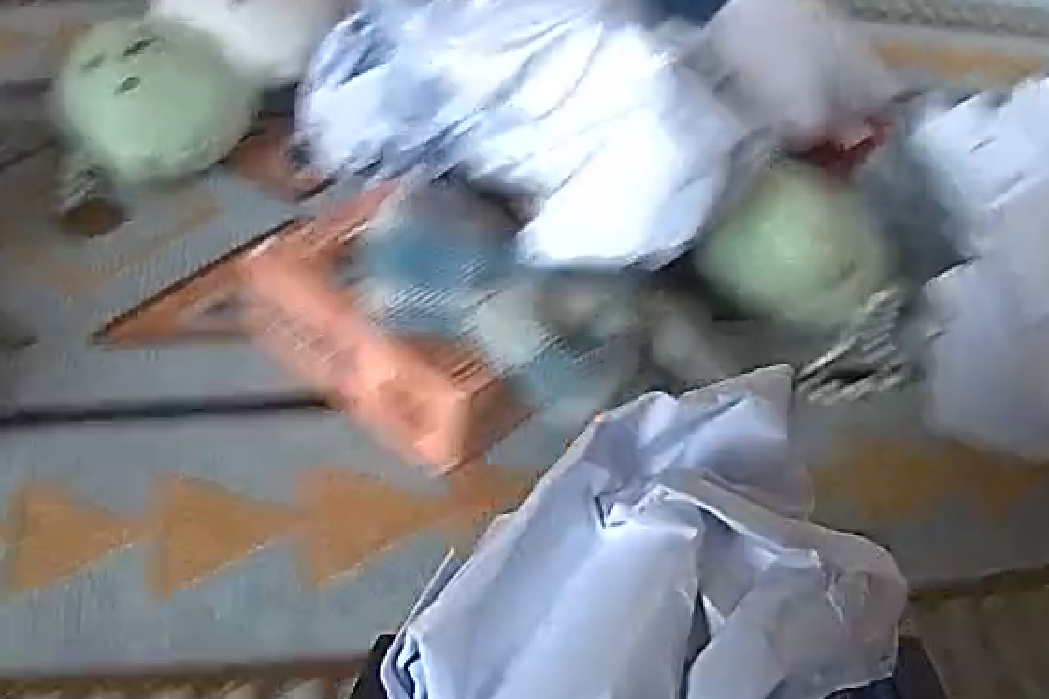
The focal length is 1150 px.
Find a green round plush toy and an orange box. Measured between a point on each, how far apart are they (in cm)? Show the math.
Green round plush toy: pixel (803, 258), depth ≈ 23.2 cm
Orange box: pixel (429, 400), depth ≈ 20.3 cm
Gap across the image ≈ 7.6 cm
Depth gap = 23.2 − 20.3 = 2.9 cm
Straight-line distance = √(gap across the image² + depth gap²) = √(7.6² + 2.9²) = 8.1 cm
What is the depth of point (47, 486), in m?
0.19
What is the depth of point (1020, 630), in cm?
20.6
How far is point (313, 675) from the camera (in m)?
0.17
